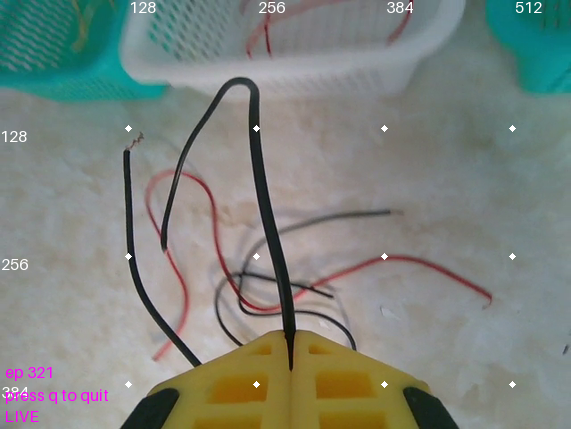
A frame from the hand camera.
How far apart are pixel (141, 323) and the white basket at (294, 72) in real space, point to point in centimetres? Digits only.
28.1
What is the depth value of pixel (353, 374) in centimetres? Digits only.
7.0
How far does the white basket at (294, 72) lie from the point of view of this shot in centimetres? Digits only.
22.8
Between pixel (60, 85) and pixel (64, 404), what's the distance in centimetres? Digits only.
32.6
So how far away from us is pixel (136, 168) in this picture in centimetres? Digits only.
40.4
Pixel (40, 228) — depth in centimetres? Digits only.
44.3
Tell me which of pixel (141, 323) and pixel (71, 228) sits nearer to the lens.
pixel (141, 323)
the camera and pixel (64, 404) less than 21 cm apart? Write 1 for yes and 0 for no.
0
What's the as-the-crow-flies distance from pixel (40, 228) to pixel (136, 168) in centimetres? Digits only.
16.2
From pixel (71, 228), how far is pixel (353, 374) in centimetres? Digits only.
44.5
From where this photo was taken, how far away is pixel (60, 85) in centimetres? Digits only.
33.9
